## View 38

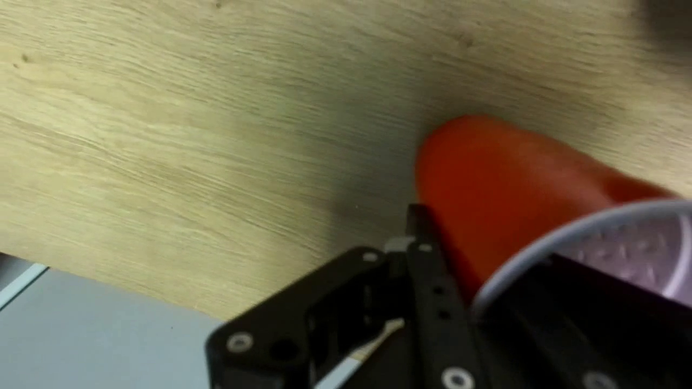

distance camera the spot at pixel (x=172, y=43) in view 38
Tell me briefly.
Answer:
That's 8.6 inches.
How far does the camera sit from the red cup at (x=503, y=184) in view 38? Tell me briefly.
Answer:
Roughly 5.2 inches.
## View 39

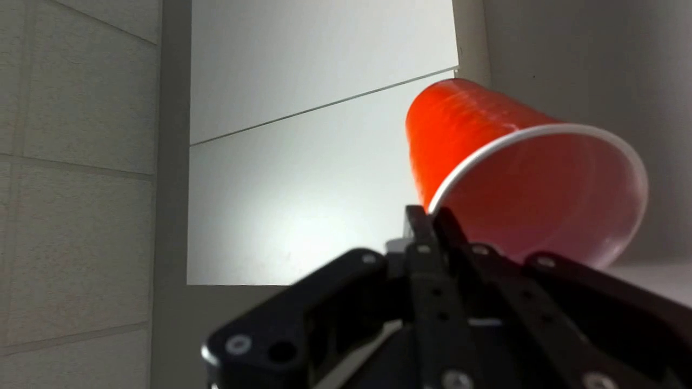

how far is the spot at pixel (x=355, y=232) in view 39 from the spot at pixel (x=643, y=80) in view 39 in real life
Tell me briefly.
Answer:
The distance is about 22.2 inches.
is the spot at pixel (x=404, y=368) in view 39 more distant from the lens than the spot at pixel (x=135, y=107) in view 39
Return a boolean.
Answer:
false
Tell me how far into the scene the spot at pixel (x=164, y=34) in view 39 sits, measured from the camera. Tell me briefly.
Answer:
The spot at pixel (x=164, y=34) in view 39 sits about 46.7 inches away.
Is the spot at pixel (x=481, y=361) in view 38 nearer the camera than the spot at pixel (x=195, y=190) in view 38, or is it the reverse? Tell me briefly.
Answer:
The spot at pixel (x=481, y=361) in view 38 sits closer.
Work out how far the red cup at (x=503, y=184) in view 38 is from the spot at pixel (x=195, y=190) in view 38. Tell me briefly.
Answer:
That's roughly 8.3 inches.
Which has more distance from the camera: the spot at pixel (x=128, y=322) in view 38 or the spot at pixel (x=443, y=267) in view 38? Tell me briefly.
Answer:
The spot at pixel (x=128, y=322) in view 38 is further.
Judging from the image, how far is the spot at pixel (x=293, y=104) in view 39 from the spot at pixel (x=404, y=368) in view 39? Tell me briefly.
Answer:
~28.1 inches
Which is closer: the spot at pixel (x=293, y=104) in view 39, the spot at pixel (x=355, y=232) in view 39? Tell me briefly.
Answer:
The spot at pixel (x=355, y=232) in view 39.
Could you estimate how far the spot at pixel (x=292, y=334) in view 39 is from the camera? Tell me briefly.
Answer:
It's roughly 3.5 inches from the lens.
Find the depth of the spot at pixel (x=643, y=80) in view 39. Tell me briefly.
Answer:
About 27.2 inches from the camera.
